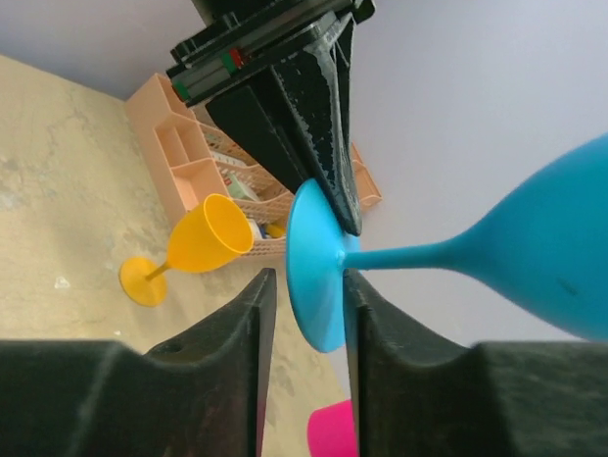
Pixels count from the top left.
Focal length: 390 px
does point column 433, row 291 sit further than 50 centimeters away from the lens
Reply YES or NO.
YES
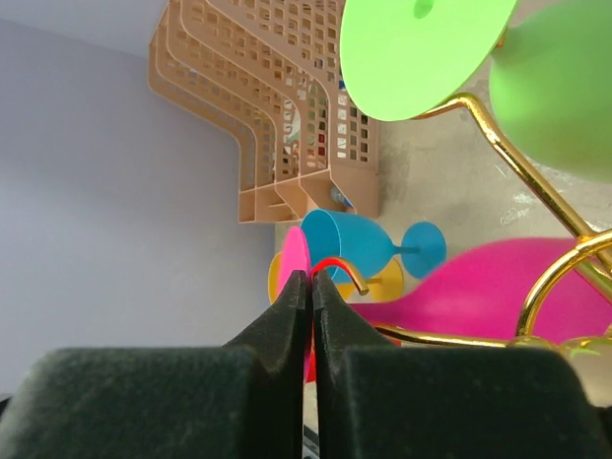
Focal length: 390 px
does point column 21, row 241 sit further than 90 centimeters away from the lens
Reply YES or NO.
NO
